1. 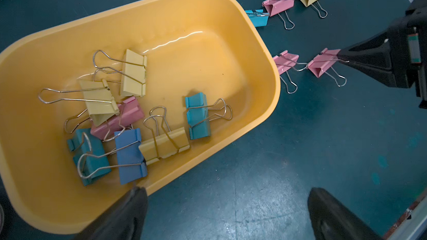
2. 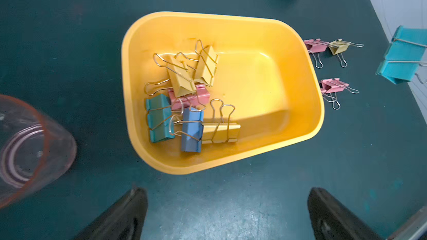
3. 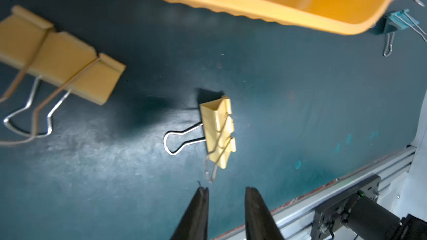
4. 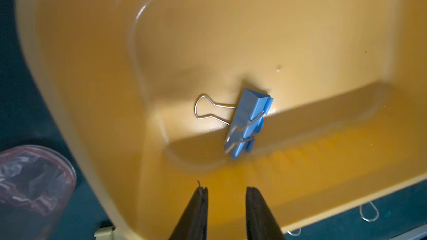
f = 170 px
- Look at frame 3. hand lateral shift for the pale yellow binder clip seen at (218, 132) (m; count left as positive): 0.008
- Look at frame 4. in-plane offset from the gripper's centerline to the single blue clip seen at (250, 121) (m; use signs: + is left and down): (-0.018, -0.011)
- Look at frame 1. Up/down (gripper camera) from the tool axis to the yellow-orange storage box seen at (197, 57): up
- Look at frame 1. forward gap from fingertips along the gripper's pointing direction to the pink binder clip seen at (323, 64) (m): 0.199
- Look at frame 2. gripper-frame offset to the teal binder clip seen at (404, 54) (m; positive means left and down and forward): (-0.174, -0.048, 0.107)
